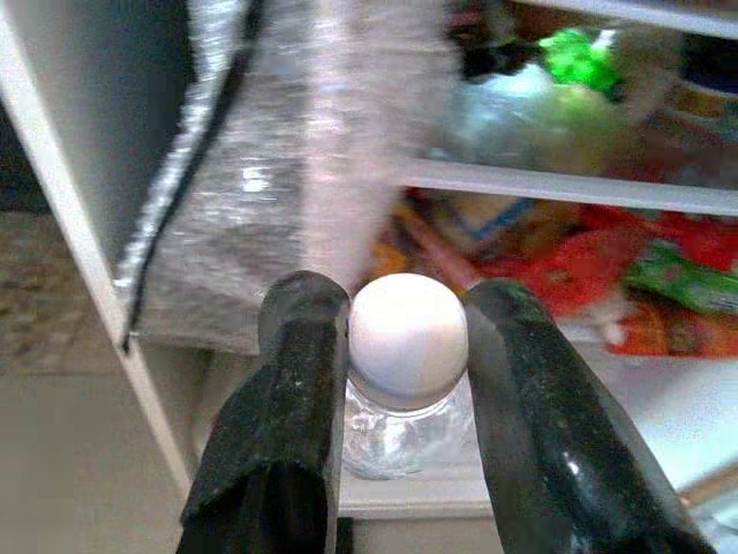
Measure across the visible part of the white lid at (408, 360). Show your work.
True span: about 2.7 cm
Endpoints: (408, 274), (408, 409)
Span in the image = 409 - 274 = 135 px
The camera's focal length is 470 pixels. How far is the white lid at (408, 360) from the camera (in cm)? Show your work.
Distance from the camera = focal length * true span / span in the image = 470 * 2.7 / 135 = 9.4 cm
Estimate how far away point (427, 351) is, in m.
0.090
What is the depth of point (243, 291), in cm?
29.0
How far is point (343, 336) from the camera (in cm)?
8.2
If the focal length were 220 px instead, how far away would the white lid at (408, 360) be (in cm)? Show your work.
Distance from the camera = focal length * true span / span in the image = 220 * 2.7 / 135 = 4.4 cm
